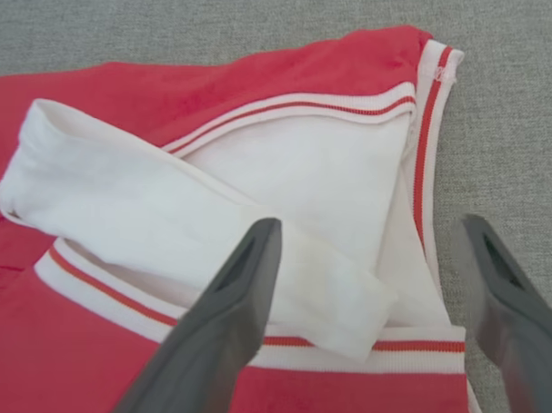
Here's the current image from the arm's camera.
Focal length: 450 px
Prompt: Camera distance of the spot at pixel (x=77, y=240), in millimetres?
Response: 175 millimetres

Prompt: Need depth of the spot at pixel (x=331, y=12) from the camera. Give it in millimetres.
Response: 210 millimetres

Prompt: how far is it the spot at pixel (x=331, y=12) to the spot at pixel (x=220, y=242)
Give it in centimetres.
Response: 12.4 centimetres

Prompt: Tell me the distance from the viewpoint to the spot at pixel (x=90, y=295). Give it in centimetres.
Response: 17.2 centimetres

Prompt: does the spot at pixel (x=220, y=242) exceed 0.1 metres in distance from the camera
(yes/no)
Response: yes

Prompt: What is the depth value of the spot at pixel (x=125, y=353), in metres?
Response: 0.168 metres

